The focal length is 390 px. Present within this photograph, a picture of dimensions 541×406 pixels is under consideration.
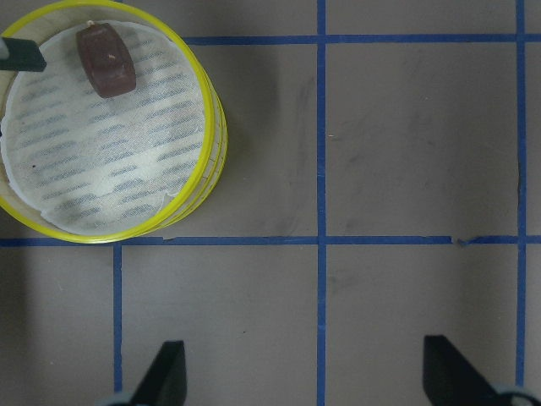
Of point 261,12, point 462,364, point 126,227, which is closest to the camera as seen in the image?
point 462,364

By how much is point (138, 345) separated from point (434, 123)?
0.440 meters

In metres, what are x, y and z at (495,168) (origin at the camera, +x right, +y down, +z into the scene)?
(0.259, -0.037, 0.458)

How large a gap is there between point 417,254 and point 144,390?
0.407 meters

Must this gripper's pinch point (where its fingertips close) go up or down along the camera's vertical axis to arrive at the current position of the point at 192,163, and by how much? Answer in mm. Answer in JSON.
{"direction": "up", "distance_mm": 95}

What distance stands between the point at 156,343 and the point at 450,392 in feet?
1.352

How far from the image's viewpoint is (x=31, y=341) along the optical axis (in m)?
0.467

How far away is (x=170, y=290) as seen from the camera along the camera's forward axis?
18.32 inches

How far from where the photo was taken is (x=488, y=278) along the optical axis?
0.461m

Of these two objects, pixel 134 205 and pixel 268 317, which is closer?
pixel 134 205

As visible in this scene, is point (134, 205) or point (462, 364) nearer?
point (462, 364)

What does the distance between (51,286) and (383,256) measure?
0.398 m

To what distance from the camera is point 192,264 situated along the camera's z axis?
0.465 meters

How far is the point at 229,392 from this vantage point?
1.530 ft

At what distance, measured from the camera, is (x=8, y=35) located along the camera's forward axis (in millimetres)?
344

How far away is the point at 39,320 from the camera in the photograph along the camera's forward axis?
46.7 cm

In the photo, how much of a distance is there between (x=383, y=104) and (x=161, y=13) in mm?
284

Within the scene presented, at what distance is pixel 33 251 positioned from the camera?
46.6cm

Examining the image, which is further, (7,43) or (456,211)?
(456,211)

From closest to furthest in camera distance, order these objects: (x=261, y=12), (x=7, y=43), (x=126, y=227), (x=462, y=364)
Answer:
(x=462, y=364) → (x=7, y=43) → (x=126, y=227) → (x=261, y=12)

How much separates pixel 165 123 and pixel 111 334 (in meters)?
0.267

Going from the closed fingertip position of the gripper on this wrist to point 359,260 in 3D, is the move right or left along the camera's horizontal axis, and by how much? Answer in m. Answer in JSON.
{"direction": "right", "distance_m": 0.089}

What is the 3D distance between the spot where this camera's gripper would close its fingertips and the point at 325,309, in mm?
316

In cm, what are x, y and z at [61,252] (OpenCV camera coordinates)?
(-25.6, 6.2, 46.6)

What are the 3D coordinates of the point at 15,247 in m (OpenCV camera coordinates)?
(-0.312, 0.056, 0.466)

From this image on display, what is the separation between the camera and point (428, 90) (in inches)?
18.05

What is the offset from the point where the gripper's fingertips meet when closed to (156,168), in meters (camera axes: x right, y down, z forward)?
(-0.126, -0.091, 0.219)
